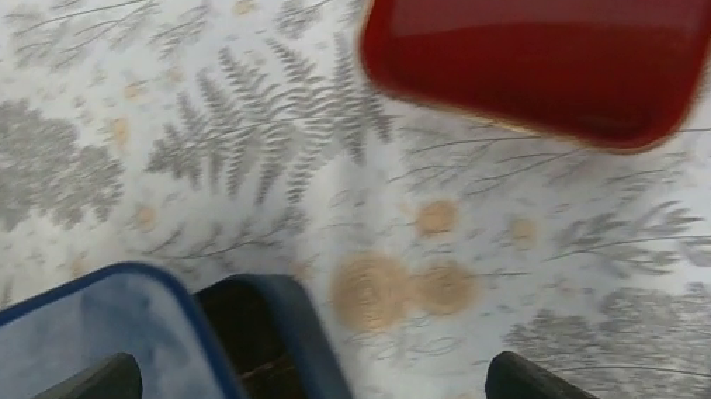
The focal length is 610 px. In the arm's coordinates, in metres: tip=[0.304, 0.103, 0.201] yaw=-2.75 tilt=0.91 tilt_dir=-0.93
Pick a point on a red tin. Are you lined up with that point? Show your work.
Red tin: at (558, 30)
Spot straight below the gripper: (423, 321)
Error right in the picture ≈ 0.071 m
Error up in the picture ≈ 0.150 m
Picture right, in the arm's axes = (cos(yaw), sin(yaw)) = (cos(-2.75), sin(-2.75)) = (-0.924, -0.382)
Picture up, in the arm's axes = (-sin(yaw), cos(yaw)) = (0.382, -0.924)
Move = error right · picture right + error up · picture up = 0.071 · (-0.924, -0.382) + 0.150 · (0.382, -0.924) = (-0.008, -0.166) m
Target = tip + move = (0.304, 0.103) + (-0.008, -0.166) = (0.296, -0.063) m
Distance to move = √((-0.008)² + (-0.166)²) = 0.166 m
Lined up (within 0.02 m)? 0.166 ≥ 0.02, so no
